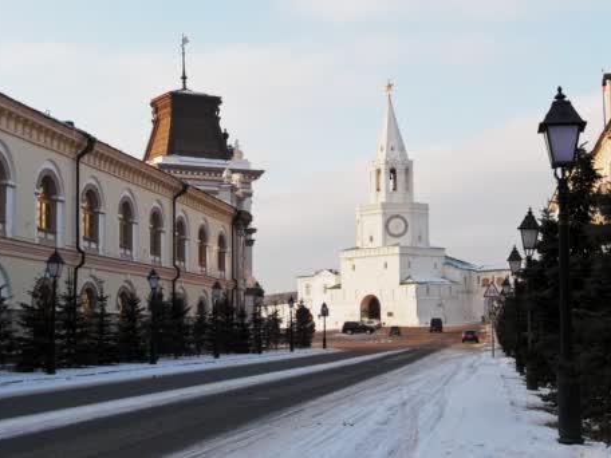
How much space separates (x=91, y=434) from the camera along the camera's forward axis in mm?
12803

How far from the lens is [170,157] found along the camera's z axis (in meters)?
63.7

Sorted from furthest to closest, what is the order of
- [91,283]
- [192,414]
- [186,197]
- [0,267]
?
[186,197] > [91,283] > [0,267] > [192,414]

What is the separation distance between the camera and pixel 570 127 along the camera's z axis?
10510mm

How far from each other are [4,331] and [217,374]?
6.61 metres

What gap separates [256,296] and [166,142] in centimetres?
1243

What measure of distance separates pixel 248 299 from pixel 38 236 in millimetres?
32072

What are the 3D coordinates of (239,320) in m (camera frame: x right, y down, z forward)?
(-3.72, 5.16, 53.17)

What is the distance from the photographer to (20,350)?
94.3 ft

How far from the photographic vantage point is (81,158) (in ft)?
120

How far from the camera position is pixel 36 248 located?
32507 millimetres

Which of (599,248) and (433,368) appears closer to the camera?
(599,248)

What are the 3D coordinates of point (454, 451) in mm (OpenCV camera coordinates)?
(1700, 2538, 10688)

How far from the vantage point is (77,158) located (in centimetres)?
3621

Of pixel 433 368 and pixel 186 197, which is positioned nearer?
pixel 433 368

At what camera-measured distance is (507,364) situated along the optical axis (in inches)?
1329

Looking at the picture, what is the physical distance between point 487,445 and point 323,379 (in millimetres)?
15201

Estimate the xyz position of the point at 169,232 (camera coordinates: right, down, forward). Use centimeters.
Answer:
(-675, 17, 4707)

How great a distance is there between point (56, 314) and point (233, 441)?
65.8 feet

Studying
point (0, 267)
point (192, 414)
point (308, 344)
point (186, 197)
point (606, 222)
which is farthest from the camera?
point (308, 344)

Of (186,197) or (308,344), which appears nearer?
(186,197)

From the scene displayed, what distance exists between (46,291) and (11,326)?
2.49 metres

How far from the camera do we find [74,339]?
103 feet
